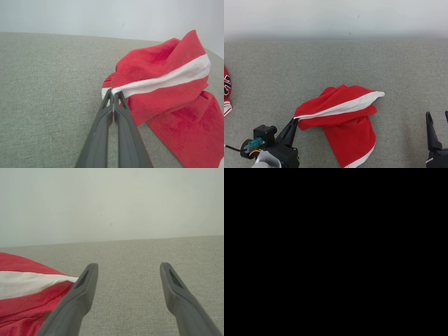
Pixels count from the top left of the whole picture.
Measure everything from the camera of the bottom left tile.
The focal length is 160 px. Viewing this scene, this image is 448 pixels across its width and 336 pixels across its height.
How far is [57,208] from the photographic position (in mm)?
583

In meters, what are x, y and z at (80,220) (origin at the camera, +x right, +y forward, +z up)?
(-0.111, 0.591, 0.115)

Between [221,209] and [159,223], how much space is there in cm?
20.9

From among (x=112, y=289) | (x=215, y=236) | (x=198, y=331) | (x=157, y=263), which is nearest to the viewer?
(x=198, y=331)

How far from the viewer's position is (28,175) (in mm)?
542

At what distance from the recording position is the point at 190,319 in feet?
0.204

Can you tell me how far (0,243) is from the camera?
715 mm

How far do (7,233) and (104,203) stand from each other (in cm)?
42.3

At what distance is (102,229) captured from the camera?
0.593m

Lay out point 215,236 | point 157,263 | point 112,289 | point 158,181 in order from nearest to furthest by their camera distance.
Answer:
1. point 112,289
2. point 157,263
3. point 215,236
4. point 158,181

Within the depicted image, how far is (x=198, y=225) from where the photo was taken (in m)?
0.514

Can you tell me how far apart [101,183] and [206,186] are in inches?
13.14

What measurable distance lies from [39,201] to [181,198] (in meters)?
0.488

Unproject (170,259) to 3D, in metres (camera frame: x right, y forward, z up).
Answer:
(0.124, 0.316, -0.017)

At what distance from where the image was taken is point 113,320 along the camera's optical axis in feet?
0.723

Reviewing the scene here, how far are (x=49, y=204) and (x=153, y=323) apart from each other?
20.99 inches

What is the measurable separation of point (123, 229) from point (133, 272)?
0.996 feet

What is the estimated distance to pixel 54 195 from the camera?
1.843 ft

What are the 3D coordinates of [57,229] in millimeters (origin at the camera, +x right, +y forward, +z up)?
(-206, 629, 85)

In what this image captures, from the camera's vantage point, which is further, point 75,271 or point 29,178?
point 29,178

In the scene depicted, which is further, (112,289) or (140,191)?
(140,191)

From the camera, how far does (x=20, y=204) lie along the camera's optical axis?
603 millimetres

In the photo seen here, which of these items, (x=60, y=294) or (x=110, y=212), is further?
(x=110, y=212)
